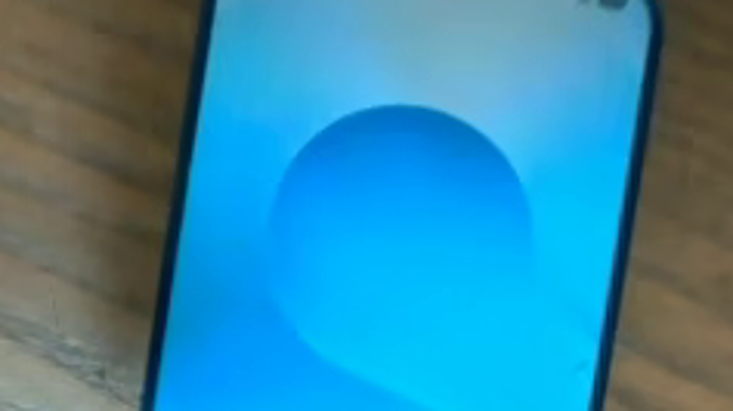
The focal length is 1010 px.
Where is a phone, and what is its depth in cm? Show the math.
Pixel: (425, 69)
Opposite edges: (157, 327), (600, 396)
Size in the image = √((600 − 157)² + (396 − 327)²) = 448 px
Physical size ≈ 7.0 cm
Distance from the camera = focal length × physical size ÷ size in the image = 1010 × 7.0 ÷ 448 = 15.8 cm
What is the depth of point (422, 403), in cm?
15.4
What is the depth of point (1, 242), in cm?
16.8
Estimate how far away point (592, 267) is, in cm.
15.4
